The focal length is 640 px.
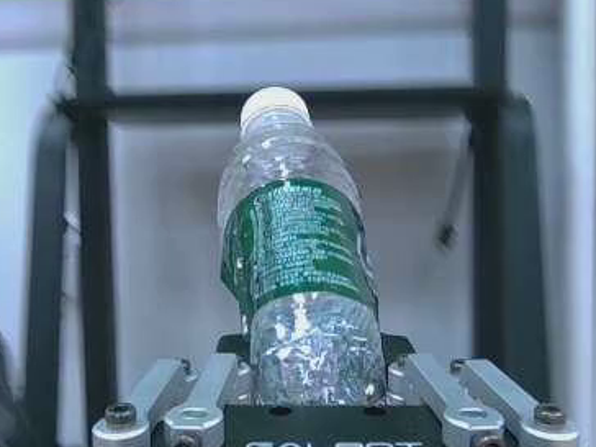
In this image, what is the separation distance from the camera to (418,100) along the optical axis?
645mm

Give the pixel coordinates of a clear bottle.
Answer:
[295,256]

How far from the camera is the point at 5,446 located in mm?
323

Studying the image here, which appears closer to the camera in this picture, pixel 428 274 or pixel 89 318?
pixel 89 318

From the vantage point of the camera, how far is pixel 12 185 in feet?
3.251

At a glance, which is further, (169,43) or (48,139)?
(169,43)

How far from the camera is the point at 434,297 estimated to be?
37.35 inches

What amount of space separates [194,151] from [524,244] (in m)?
0.504

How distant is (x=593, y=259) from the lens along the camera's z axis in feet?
2.576

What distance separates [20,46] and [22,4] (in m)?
0.065

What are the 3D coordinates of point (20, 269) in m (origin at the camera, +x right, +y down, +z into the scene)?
(-0.439, 0.072, 1.002)

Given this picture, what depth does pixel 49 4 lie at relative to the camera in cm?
95.7

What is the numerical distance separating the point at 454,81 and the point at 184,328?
21.49 inches

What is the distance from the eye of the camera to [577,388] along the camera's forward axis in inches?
31.35

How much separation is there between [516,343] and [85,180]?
55.9 centimetres

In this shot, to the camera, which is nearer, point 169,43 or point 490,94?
point 490,94

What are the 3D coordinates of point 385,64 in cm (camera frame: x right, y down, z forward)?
(12.7, -23.1, 92.5)

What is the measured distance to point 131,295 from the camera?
3.248 ft
